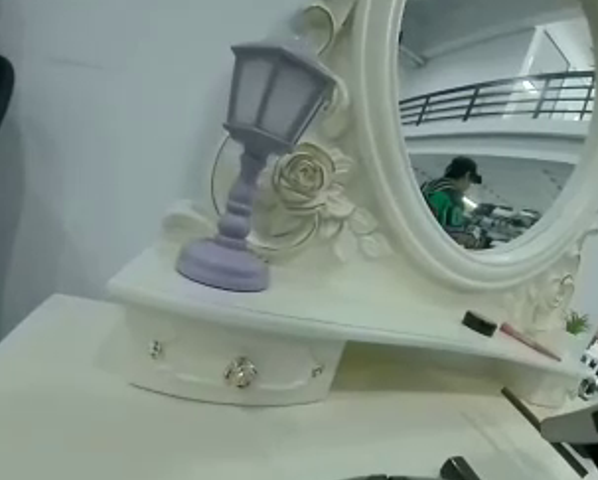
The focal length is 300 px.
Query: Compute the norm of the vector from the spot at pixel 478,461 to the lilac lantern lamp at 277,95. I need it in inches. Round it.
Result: 14 inches
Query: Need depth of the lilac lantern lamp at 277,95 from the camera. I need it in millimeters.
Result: 204 millimeters
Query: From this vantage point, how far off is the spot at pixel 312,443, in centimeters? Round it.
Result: 20 centimeters
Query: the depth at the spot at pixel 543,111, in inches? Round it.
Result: 125 inches
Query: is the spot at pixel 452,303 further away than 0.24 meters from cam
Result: Yes
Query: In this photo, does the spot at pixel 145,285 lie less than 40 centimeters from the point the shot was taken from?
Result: Yes
